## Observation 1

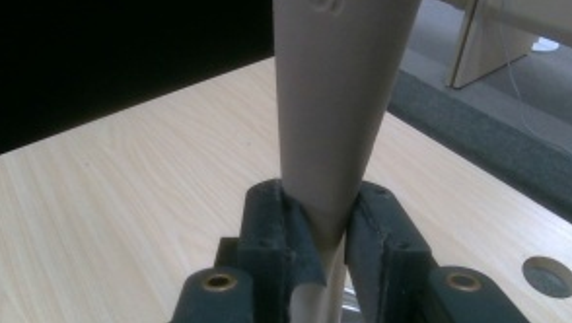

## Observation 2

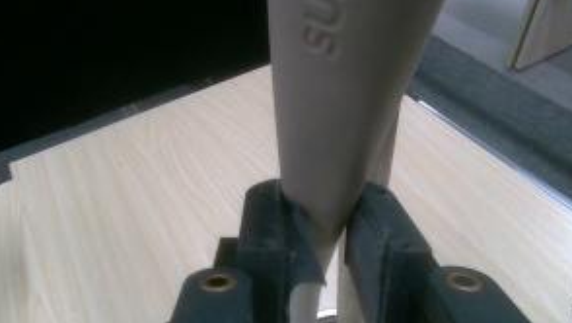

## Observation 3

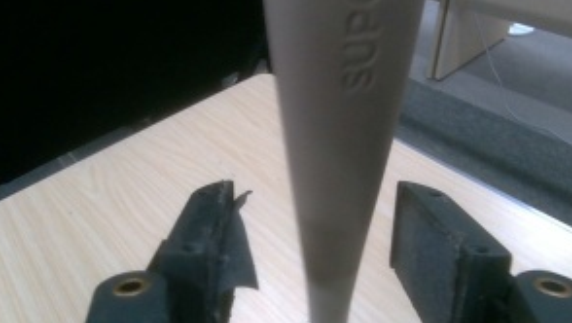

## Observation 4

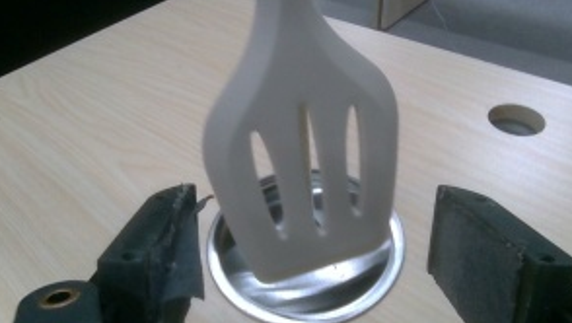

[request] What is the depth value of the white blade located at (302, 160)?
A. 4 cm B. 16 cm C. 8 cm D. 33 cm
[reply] B.
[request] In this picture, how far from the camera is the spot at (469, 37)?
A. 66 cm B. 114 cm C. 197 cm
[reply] C.
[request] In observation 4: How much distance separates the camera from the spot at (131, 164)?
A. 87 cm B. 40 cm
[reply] B.
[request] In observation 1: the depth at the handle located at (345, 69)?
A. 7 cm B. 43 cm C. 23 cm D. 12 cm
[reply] A.
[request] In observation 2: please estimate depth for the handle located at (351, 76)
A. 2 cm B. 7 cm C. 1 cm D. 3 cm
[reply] B.
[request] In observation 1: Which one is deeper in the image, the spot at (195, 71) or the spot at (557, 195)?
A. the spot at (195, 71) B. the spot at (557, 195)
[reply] B.
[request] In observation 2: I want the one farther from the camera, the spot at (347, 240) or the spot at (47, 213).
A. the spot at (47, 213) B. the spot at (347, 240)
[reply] A.
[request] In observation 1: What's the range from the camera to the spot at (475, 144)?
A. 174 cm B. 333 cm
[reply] A.
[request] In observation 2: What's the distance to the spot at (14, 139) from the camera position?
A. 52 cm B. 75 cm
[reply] B.
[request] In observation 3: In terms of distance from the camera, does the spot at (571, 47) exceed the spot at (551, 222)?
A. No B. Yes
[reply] B.
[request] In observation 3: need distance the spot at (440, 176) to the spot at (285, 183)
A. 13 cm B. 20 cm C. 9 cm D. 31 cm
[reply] B.
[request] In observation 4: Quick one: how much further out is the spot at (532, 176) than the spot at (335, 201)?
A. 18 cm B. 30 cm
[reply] A.
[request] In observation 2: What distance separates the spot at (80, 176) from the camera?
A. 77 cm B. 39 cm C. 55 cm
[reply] C.
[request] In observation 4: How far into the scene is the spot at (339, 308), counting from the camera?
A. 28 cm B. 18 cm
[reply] A.
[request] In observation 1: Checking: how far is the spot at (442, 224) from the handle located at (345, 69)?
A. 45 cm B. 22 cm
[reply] A.
